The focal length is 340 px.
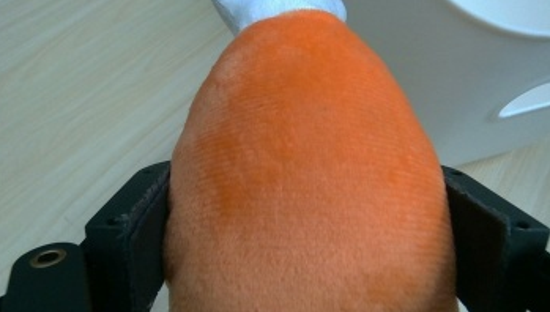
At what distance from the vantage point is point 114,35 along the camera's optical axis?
0.31 metres

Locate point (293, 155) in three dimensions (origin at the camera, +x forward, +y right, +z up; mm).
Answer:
(69, 4, 0)

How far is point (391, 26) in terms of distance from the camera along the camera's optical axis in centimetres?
16.8

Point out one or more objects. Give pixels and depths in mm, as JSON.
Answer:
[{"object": "toy", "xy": [311, 191], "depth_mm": 66}]

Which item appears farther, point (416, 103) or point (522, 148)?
point (522, 148)

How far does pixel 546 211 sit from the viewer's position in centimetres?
26.2

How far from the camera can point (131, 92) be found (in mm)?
279

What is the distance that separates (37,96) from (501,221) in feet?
1.03

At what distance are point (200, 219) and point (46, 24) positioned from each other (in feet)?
1.09

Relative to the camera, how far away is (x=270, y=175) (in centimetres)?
6.8

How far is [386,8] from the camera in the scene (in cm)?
16.7

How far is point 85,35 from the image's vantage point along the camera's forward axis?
30.4 centimetres

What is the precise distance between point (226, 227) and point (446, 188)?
5.3 centimetres

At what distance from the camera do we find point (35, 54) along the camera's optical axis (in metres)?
0.29

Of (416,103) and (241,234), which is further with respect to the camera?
(416,103)

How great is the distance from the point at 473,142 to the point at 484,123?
2.9 cm

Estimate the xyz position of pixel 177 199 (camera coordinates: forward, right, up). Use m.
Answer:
(0.078, -0.022, -0.010)

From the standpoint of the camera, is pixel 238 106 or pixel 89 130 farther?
pixel 89 130
